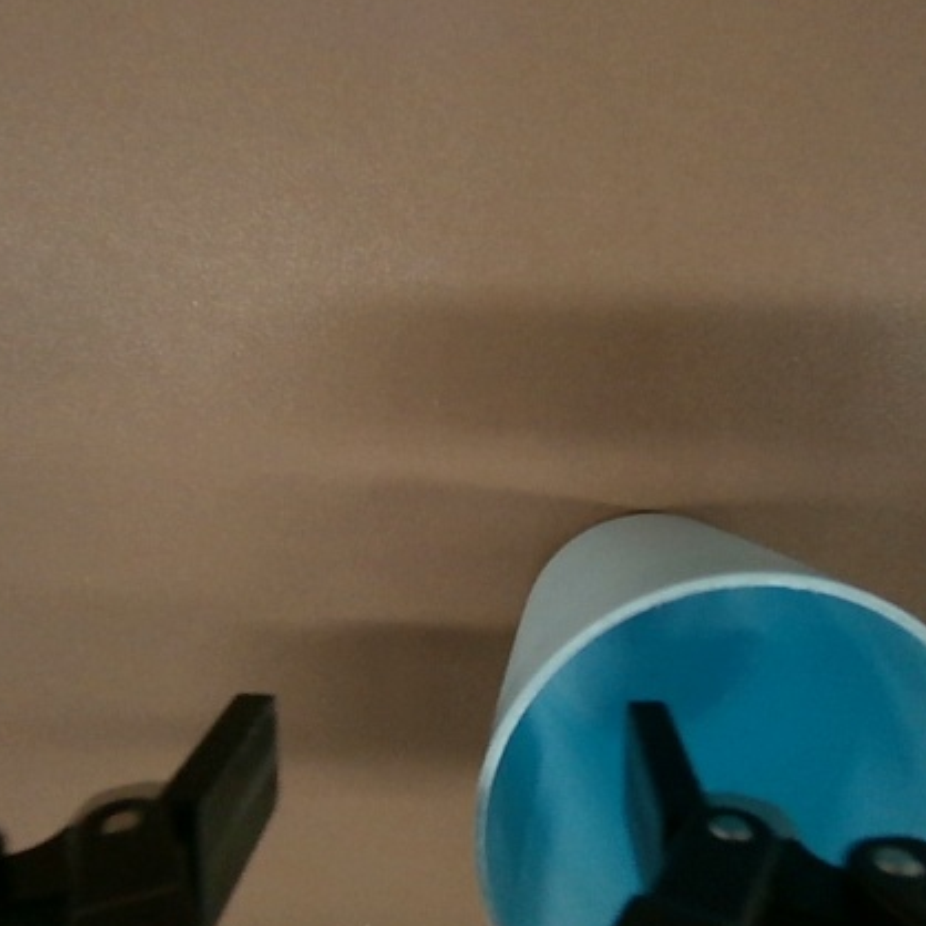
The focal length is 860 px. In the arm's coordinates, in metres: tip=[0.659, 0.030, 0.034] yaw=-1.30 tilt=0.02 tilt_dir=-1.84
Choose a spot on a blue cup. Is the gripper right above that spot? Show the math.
Blue cup: at (818, 703)
Spot straight below the gripper: (456, 683)
Gap right in the picture ≈ 0.073 m
Gap up in the picture ≈ 0.006 m, after correcting for the viewing angle (in raw pixels, the point is below the landing spot)
Picture right, in the arm's axes = (cos(yaw), sin(yaw)) = (cos(-1.30), sin(-1.30)) = (0.267, -0.964)
Picture up, in the arm's axes = (-sin(yaw), cos(yaw)) = (0.964, 0.267)
Move = gap right × picture right + gap up × picture up = 0.073 × (0.267, -0.964) + 0.006 × (0.964, 0.267) = (0.025, -0.069) m
Target = tip + move = (0.659, 0.030) + (0.025, -0.069) = (0.684, -0.039) m
Length of the move = √(0.025² + (-0.069)²) = 0.073 m
Lined up (within 0.02 m)? 0.073 ≥ 0.02, so no
